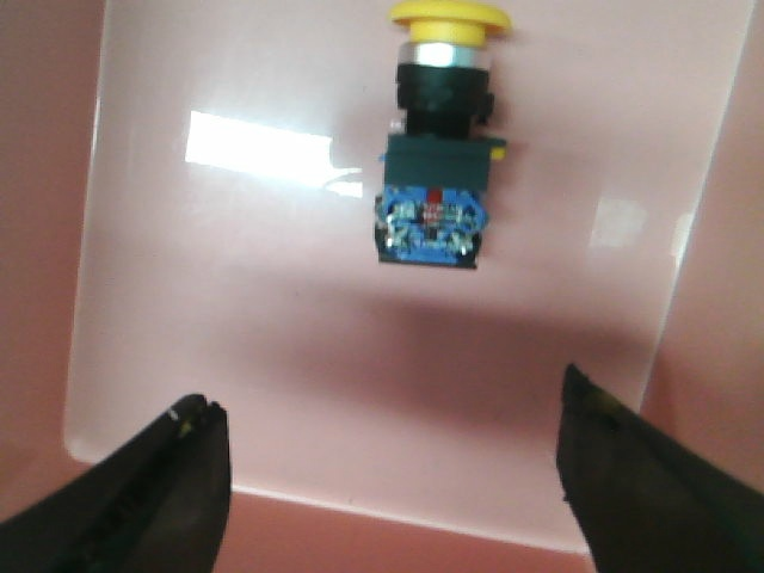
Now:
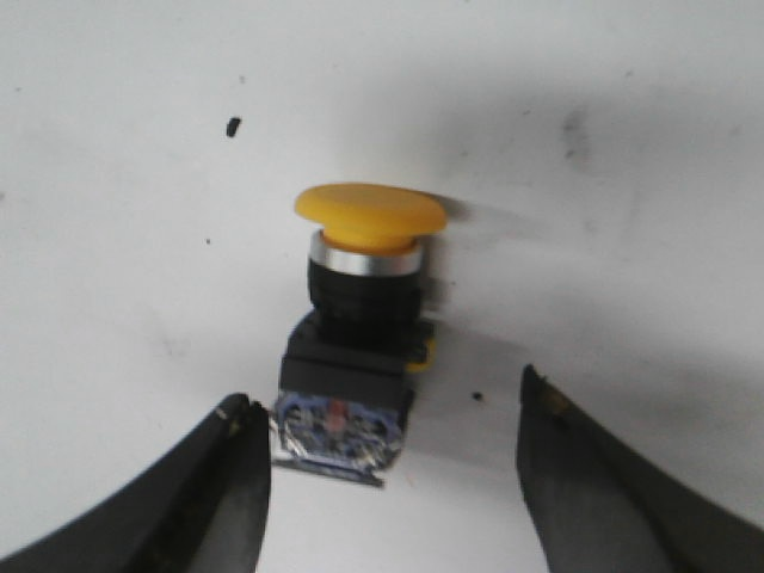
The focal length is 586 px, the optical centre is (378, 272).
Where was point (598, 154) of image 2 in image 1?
out of view
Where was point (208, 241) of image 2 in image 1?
out of view
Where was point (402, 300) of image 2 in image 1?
moved
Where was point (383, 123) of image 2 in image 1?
out of view
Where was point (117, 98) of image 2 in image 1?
out of view
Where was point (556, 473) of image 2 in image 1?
on the gripper
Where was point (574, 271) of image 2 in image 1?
out of view
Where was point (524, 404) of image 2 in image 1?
on the gripper
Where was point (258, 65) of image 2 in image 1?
out of view
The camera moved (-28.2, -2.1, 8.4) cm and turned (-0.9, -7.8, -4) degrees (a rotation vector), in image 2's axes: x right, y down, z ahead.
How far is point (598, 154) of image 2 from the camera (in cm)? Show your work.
In image 1: out of view, so can't triangulate
Depth ≈ 16.5 cm
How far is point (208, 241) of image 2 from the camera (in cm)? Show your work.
In image 1: out of view, so can't triangulate
Depth ≈ 18.7 cm
